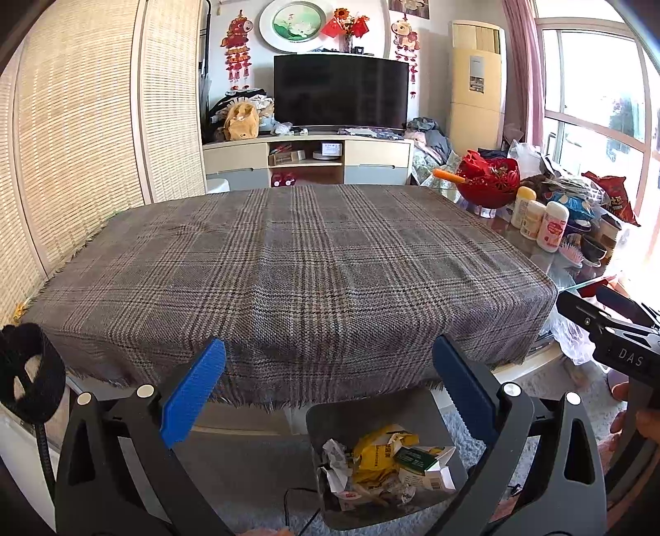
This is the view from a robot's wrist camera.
1. is the cream cabinet located at column 307, row 161 closer than 100 cm to the camera
a. No
b. Yes
a
2. Work out how far the black curved television located at column 340, row 93 is from the camera's viewpoint.
a. 163.6 cm
b. 354.1 cm
a
3. how far away is the brown-grey plaid woven cloth located at column 288, row 268 from the camera in this shot
a. 33.9 cm
b. 17.2 cm
c. 132.6 cm
d. 67.1 cm
a
4. How much more depth does the grey square plastic trash bin located at column 330, row 417 have than the green-and-white carton located at column 418, row 459?
a. 4.6 cm
b. 8.1 cm
c. 14.0 cm
d. 24.2 cm
c
5. From the camera, how far is the spot at column 411, row 73?
a. 167.3 cm
b. 256.2 cm
a
6. In this picture, how far from the camera is the spot at column 249, row 267?
a. 33.9 cm
b. 23.1 cm
a
7. how far away is the spot at column 356, row 52 from the camera in this shot
a. 74.7 cm
b. 17.3 cm
c. 36.0 cm
d. 155.4 cm
d
8. distance camera the spot at column 288, row 371
a. 26.5 cm
b. 105.7 cm
c. 66.7 cm
d. 42.1 cm
a
